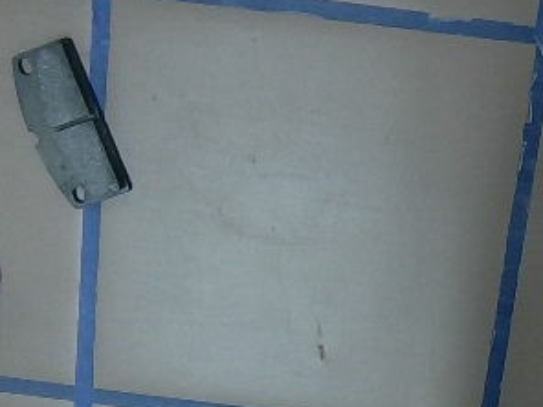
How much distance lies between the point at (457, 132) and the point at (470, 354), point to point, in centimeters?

Straight-line distance, the point at (457, 132) to the point at (470, 354): 13.0 cm.

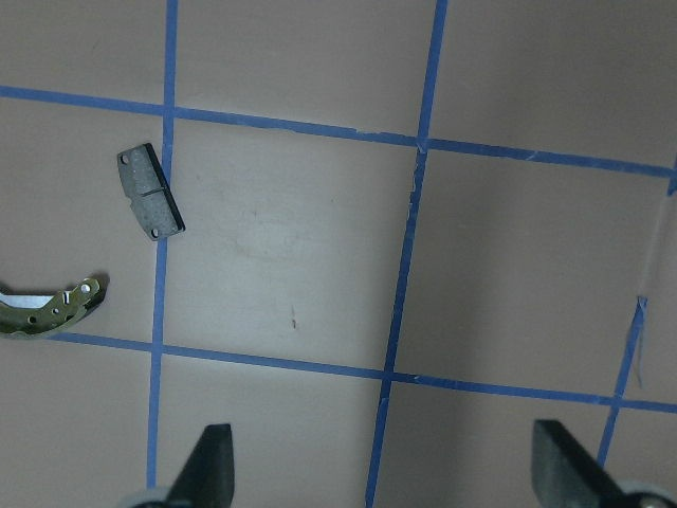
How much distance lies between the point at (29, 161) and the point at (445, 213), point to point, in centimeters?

Straight-line distance, the point at (29, 161) to the point at (445, 213): 40.4 cm.

